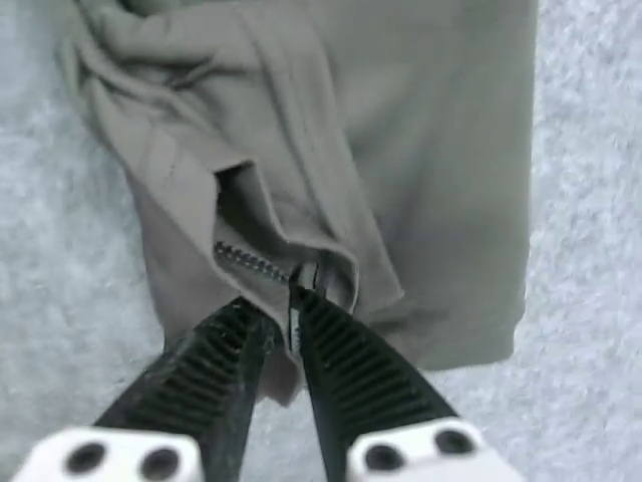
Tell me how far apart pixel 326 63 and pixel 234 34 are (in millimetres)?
29

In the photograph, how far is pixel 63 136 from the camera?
0.138 meters

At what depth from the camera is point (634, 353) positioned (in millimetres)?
262

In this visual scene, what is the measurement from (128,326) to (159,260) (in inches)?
1.32

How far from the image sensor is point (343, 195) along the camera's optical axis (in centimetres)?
16.1

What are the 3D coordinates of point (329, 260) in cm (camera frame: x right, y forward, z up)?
(0.5, 16.8, -1.0)

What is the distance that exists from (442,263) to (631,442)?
0.237m

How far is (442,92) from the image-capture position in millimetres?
155

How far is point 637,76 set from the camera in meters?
0.189

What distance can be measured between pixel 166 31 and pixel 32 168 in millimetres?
58

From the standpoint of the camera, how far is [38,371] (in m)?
0.165

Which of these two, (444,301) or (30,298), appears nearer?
(30,298)

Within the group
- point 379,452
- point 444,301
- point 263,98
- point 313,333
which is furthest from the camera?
point 444,301

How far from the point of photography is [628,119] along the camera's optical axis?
0.196m

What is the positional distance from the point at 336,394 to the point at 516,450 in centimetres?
22.9

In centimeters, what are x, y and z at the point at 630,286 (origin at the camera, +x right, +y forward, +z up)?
(16.5, 23.9, -2.8)

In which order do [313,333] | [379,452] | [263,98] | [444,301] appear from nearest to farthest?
[379,452] → [313,333] → [263,98] → [444,301]

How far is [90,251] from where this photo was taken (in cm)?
15.4

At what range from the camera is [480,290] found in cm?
18.5

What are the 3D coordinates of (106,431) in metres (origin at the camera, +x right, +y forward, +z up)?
(-0.034, 0.075, -0.033)
